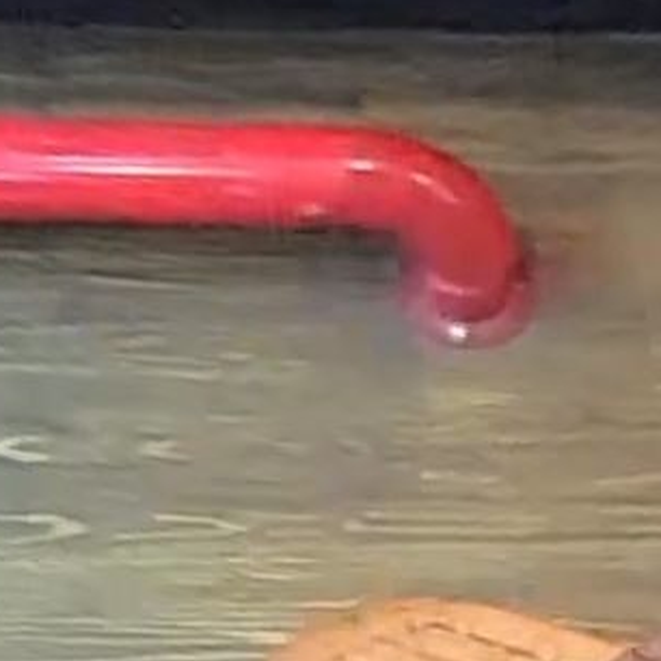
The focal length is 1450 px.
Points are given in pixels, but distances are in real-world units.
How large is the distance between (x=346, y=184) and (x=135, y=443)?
29.8 centimetres

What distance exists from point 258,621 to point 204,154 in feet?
1.277

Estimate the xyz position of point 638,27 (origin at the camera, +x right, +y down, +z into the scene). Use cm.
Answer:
(31.3, -30.7, 149.0)

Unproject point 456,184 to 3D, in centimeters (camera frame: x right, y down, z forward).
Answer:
(11.1, -12.7, 128.0)

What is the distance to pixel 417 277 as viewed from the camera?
1.305 metres

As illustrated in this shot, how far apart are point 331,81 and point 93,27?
0.837 ft

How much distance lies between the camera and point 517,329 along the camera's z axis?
1335 mm

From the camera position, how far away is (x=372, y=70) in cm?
158.4

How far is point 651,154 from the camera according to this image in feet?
4.647

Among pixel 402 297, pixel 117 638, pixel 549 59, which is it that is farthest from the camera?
pixel 549 59

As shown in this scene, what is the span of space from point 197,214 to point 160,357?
0.438 feet

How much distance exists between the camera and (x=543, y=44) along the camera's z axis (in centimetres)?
153.3

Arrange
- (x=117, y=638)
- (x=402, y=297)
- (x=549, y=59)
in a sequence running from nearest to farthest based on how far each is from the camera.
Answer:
(x=117, y=638) → (x=402, y=297) → (x=549, y=59)

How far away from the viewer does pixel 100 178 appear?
1257 mm

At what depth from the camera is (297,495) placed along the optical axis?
1.246 meters

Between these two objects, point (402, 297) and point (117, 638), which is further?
point (402, 297)

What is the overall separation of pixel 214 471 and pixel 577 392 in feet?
1.088

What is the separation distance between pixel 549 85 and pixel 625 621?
65.7 centimetres

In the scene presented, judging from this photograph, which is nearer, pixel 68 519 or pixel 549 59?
pixel 68 519

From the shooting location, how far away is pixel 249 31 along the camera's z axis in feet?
5.045

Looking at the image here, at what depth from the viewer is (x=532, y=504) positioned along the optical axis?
4.028 ft

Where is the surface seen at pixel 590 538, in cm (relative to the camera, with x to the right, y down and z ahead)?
(21.9, 17.5, 120.2)
